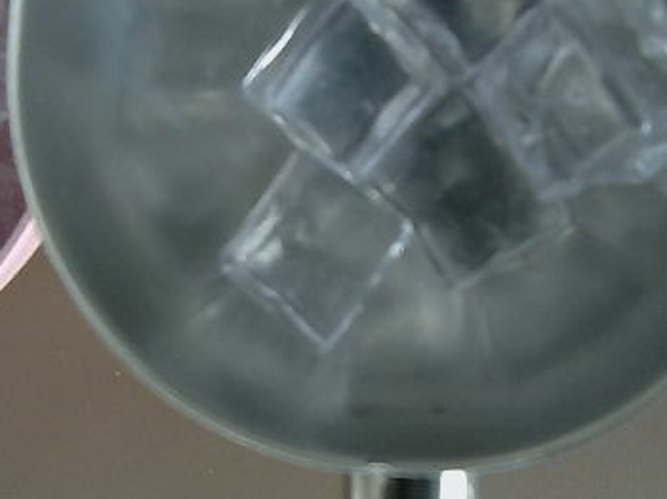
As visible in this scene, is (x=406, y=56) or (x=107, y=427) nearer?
(x=406, y=56)

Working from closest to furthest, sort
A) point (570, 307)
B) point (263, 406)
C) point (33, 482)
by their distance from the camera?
point (263, 406), point (570, 307), point (33, 482)

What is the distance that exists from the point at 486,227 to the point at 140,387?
0.808 ft

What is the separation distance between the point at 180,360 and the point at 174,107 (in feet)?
0.104

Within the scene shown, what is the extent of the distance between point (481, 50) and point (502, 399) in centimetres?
4.3

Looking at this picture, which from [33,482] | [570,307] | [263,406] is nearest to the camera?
[263,406]

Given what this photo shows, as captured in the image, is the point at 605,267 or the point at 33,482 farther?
the point at 33,482

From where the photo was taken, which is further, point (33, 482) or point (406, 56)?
point (33, 482)

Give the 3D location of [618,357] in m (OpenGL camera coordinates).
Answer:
(0.048, -0.018, -0.149)

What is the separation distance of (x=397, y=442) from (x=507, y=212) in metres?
0.030

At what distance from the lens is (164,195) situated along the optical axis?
111 millimetres

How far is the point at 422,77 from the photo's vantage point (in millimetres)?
104

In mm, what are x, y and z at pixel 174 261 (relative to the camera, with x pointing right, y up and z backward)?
(-20, -2, -110)

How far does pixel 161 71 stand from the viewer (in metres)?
0.111

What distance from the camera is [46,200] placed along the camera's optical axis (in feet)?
0.359

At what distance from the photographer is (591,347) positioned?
5.26 inches

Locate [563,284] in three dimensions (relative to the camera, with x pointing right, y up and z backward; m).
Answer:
(0.030, -0.005, -0.117)

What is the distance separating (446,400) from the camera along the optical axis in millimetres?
103

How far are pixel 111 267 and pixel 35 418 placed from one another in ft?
0.789

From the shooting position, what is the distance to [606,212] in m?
0.120

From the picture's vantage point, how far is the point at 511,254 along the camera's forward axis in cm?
10.6

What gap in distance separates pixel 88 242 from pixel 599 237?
68 millimetres

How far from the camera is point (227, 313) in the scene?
10.8cm
